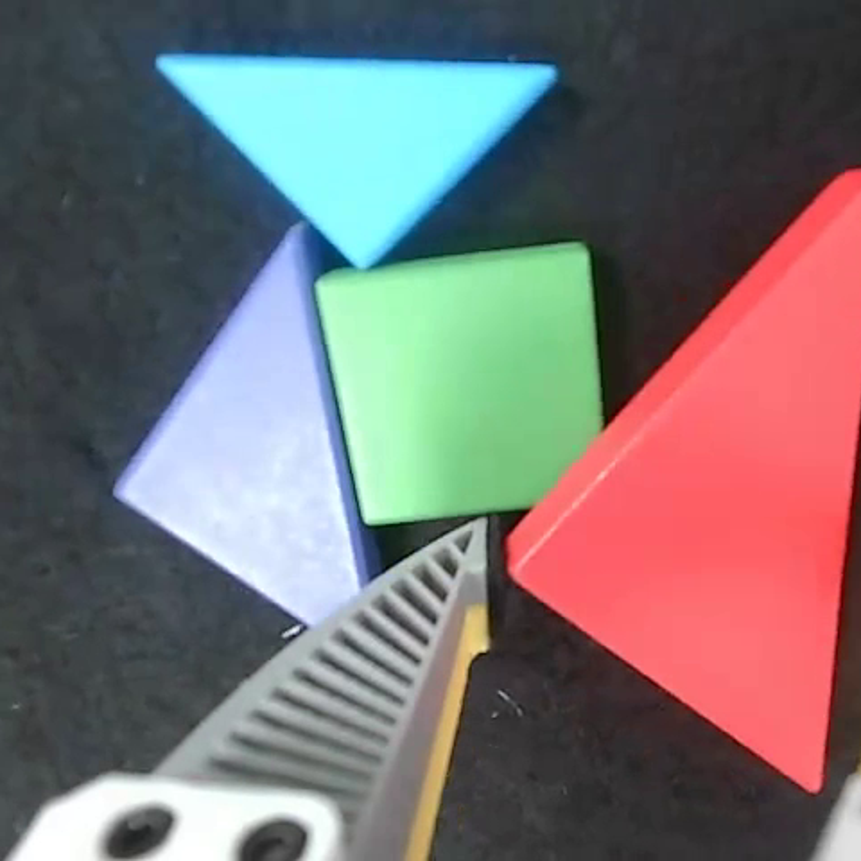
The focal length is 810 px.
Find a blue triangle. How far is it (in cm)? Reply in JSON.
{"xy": [370, 135], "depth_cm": 9.5}
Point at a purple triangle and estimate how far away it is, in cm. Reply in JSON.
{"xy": [255, 451], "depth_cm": 10.7}
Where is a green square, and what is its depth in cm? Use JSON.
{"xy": [465, 377], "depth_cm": 10.3}
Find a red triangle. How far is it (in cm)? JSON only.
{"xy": [729, 504], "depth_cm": 10.9}
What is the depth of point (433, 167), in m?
0.096
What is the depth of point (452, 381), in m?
0.103
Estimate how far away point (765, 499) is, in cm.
10.9
